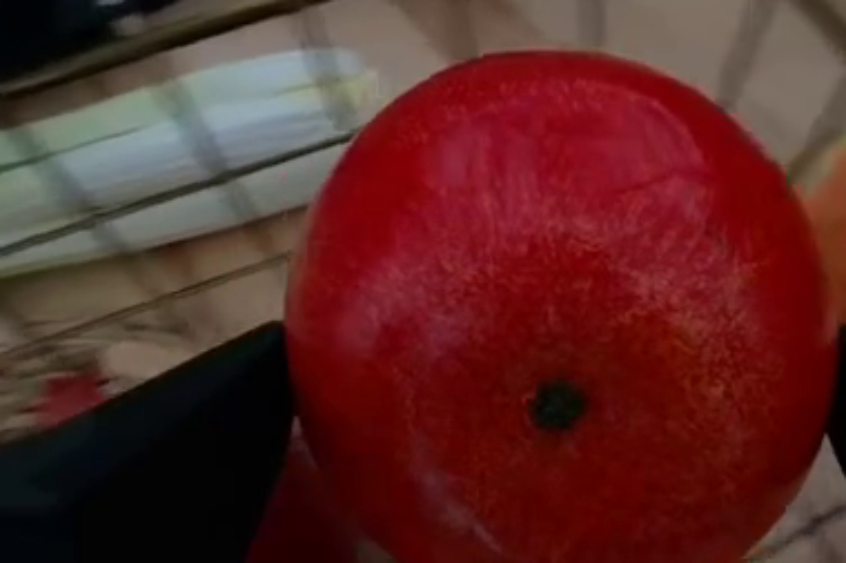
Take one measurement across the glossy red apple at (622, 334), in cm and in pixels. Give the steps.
True size ≈ 6.7 cm
Opposite edges: (288, 334), (833, 334)
Apparent size = 833 - 288 = 545 px
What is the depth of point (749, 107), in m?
0.291
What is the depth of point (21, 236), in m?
0.257
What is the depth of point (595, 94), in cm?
8.5
